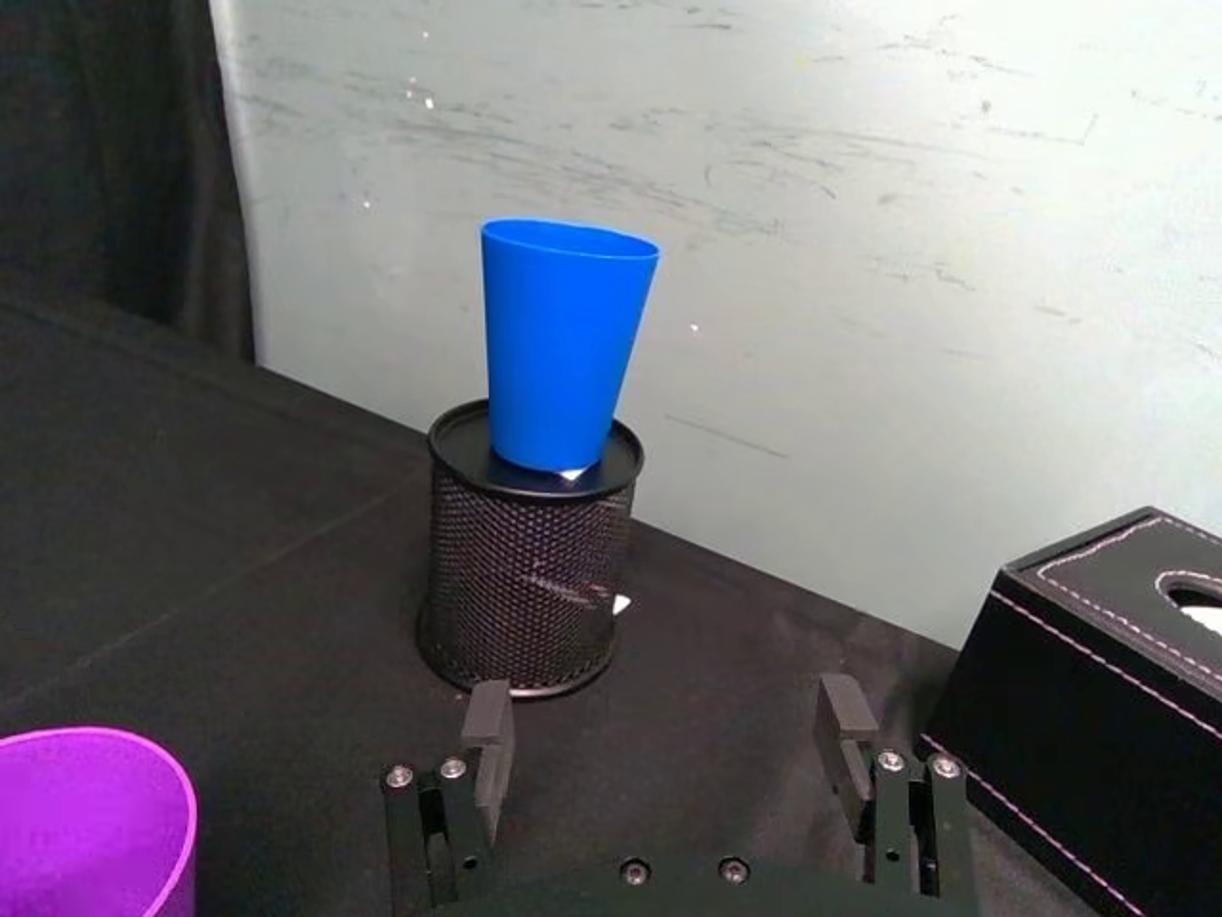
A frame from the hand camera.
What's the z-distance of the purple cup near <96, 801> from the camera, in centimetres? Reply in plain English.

The purple cup near <96, 801> has a depth from the camera of 17.4 cm.

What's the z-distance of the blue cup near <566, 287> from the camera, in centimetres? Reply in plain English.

The blue cup near <566, 287> has a depth from the camera of 23.8 cm.

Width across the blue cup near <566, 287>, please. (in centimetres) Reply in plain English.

Edge to edge, the blue cup near <566, 287> spans 5.0 cm.

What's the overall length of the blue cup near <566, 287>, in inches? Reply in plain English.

The longest visible dimension of the blue cup near <566, 287> is 3.7 in.

